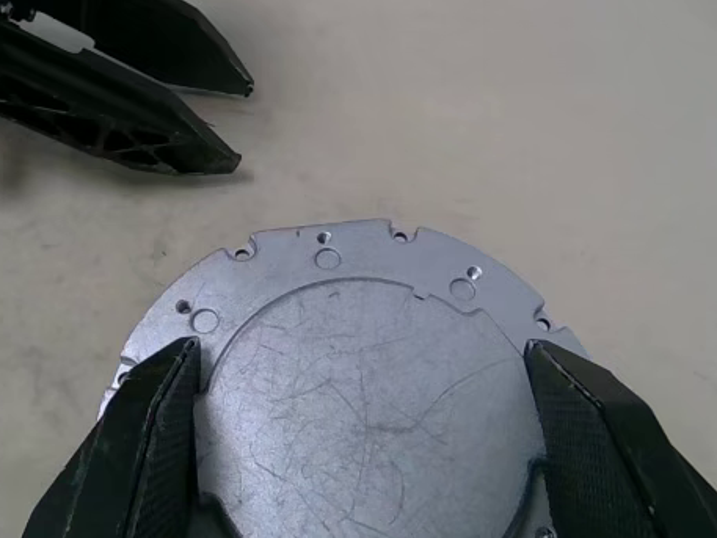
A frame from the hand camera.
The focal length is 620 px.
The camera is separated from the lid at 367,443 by ten centimetres.
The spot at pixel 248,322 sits eleven centimetres from the camera.
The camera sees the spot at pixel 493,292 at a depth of eleven centimetres.
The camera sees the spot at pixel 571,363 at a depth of ten centimetres.
